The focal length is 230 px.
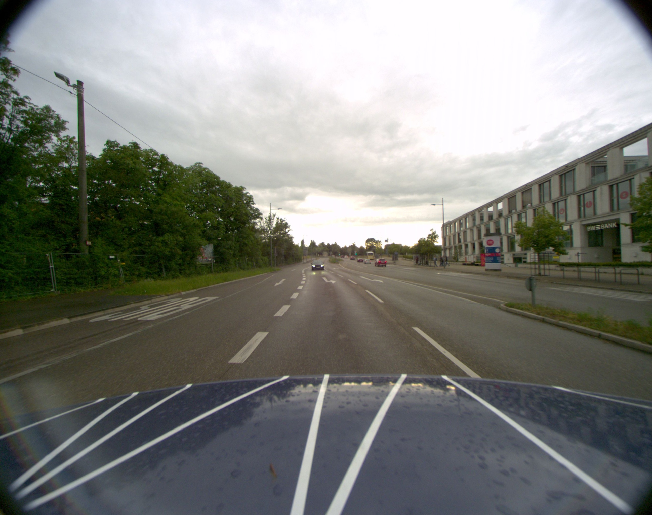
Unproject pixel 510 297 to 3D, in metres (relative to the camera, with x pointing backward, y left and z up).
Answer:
(-9.90, -7.92, -1.61)

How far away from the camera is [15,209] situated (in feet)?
32.5

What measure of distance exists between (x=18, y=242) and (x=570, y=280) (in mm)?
30752

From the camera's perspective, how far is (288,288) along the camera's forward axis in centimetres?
1377

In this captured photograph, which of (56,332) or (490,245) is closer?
(56,332)

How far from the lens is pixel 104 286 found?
1296cm

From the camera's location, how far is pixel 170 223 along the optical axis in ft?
61.7

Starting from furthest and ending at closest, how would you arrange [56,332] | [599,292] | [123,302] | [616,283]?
[616,283] > [599,292] > [123,302] > [56,332]

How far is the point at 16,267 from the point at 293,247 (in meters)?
58.3

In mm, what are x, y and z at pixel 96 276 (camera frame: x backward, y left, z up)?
(-13089, 13217, -943)

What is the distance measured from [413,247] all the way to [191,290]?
65.3 m

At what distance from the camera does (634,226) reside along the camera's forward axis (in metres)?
11.6

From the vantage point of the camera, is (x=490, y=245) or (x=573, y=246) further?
(x=573, y=246)

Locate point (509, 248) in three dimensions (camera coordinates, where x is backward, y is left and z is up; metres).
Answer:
(-48.28, -38.35, 2.52)

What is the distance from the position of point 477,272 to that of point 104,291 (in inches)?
1171

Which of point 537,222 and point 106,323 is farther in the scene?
point 537,222

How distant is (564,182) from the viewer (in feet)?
113

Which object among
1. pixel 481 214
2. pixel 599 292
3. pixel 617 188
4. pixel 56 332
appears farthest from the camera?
pixel 481 214

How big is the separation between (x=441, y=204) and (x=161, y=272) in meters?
34.4

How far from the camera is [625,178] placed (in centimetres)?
2629

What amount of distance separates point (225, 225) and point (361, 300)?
26.3m

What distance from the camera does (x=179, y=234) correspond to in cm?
1889

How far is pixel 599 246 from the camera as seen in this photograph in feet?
104
